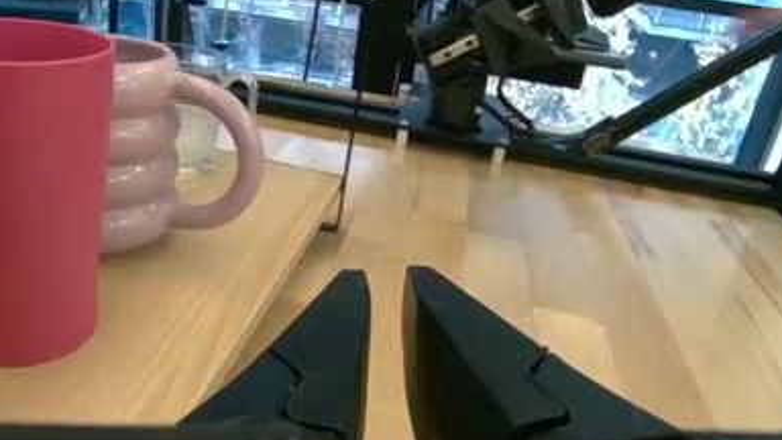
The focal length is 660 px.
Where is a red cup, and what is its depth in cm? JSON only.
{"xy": [11, 78], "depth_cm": 21.2}
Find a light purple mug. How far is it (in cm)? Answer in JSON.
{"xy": [151, 84], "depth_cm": 31.8}
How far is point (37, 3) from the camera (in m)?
2.32
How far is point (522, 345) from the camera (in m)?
0.07
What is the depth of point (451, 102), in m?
0.74
